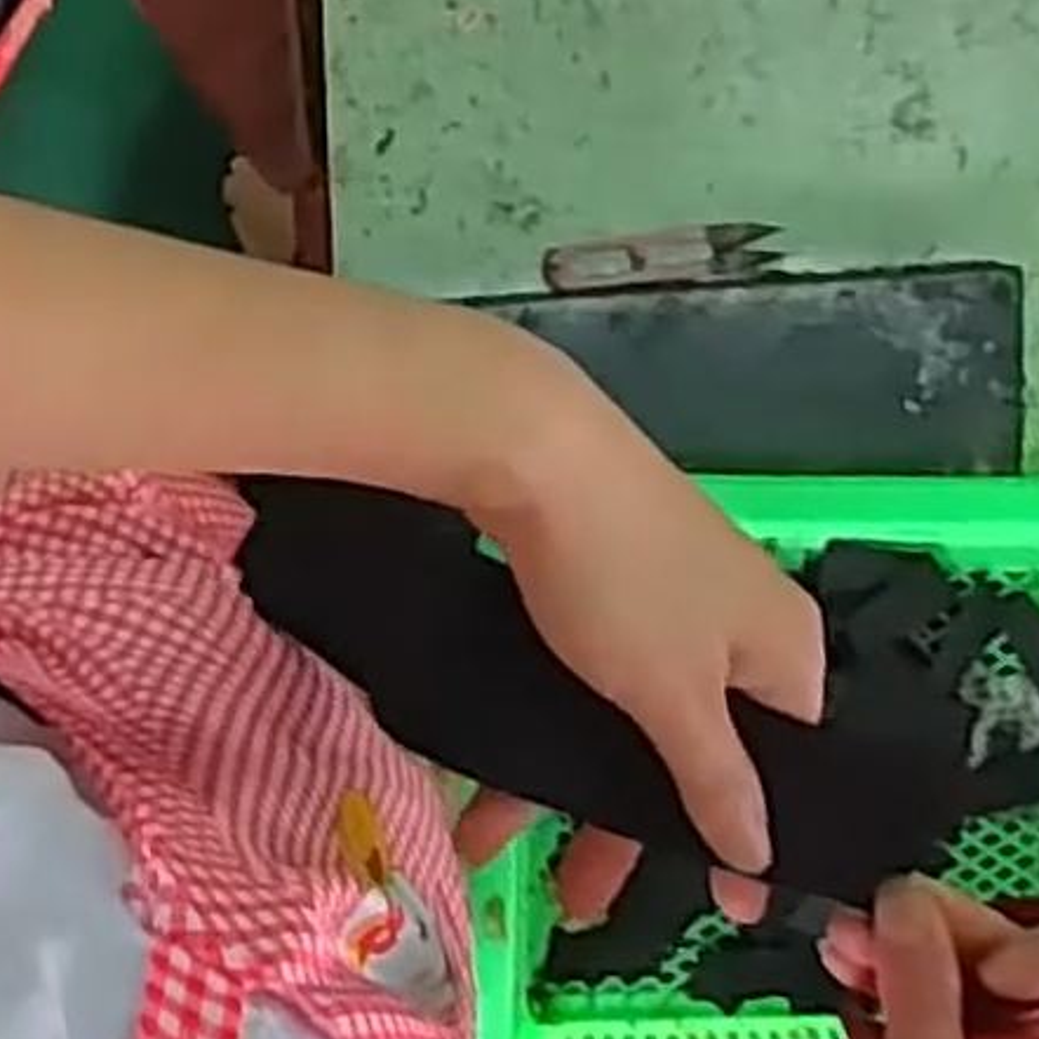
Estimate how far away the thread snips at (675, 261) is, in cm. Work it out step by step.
Endpoints: (541, 272), (776, 250)
Actual size: about 10.1 cm
Size in the image = sqrt((776 - 541)^2 + (272 - 250)^2) = 236 px
Focal length: about 1660 px
Depth = focal length * actual size / size in the image = 1660 * 10.1 / 236 = 71.0 cm
